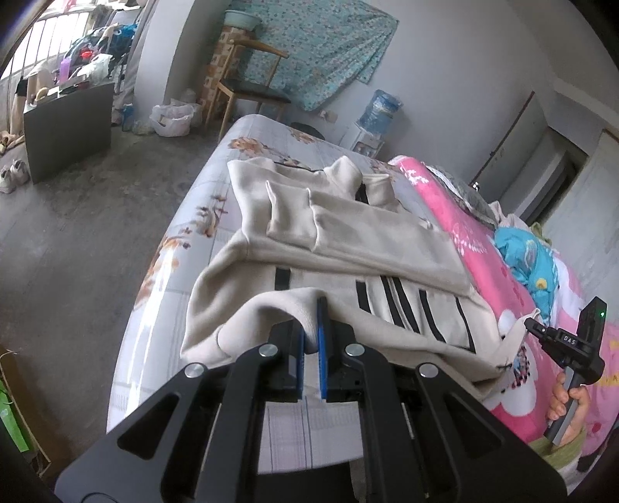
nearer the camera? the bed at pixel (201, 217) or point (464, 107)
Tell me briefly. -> The bed at pixel (201, 217), by the look of it.
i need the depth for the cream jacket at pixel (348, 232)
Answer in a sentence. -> The cream jacket at pixel (348, 232) sits about 36.4 centimetres away.
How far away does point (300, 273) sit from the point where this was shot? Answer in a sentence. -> The camera is 27.8 centimetres from point (300, 273).
